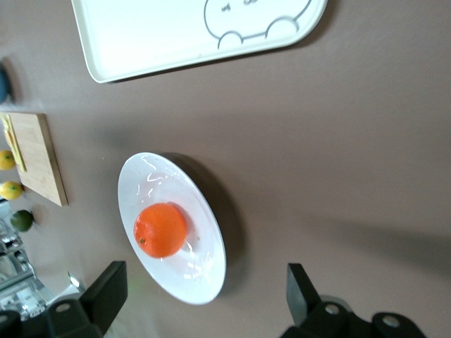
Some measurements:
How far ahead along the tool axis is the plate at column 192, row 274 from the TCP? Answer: Approx. 21.1 cm
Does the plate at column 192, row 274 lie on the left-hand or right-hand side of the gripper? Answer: Left
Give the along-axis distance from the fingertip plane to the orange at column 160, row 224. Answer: Approx. 18.6 cm
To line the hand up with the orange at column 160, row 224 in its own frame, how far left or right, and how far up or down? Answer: 7.4 cm left; 3.3 cm down
